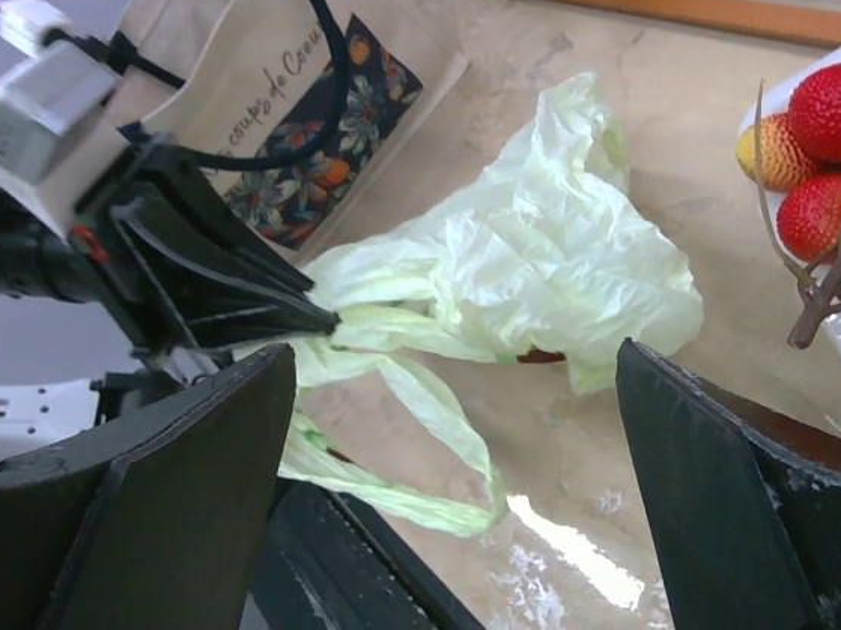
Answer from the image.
Question: To line up with the bag at (x=312, y=69), should the gripper sidestep left or right?
Answer: Left

Question: Would the gripper fingertips overshoot the bag at (x=312, y=69) given a forward move of 21 centimeters? Yes or no?
Answer: No

